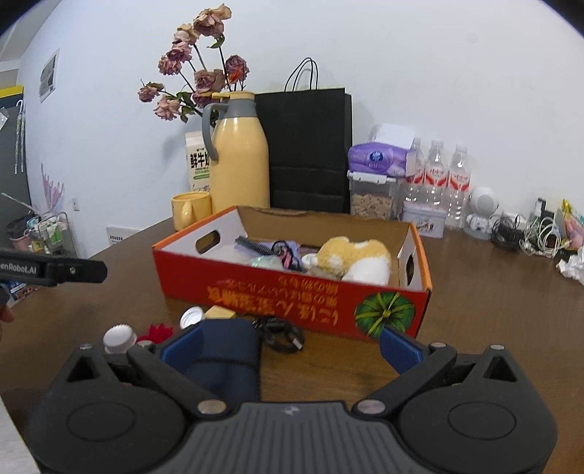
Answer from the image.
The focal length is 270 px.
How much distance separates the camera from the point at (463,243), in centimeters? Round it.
54

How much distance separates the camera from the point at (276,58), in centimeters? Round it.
63

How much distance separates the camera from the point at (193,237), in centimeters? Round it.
39

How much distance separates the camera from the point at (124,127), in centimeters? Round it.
91

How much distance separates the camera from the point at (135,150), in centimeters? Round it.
94

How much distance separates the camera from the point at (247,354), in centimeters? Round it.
22

